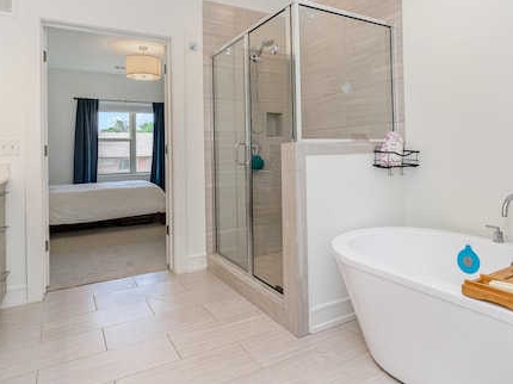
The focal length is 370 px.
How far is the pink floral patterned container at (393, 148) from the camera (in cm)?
249.4
